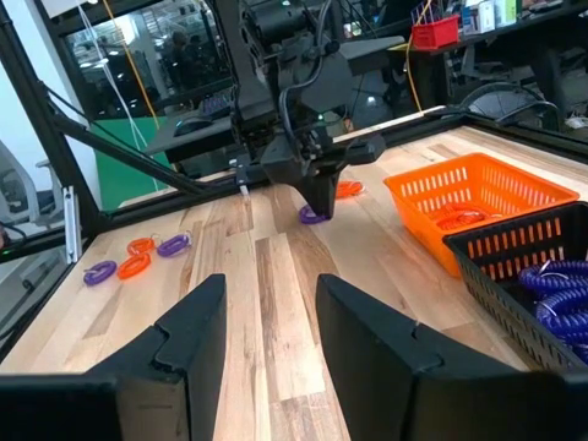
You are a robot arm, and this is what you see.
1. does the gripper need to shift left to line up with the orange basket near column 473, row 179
No.
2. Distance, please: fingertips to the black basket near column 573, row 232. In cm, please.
32.3 cm.
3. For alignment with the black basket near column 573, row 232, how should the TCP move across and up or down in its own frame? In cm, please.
25.3 cm right and 6.1 cm down.
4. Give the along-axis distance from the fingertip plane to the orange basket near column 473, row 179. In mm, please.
339 mm.
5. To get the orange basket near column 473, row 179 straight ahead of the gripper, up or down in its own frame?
Down.
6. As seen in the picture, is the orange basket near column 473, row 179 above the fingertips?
Yes.
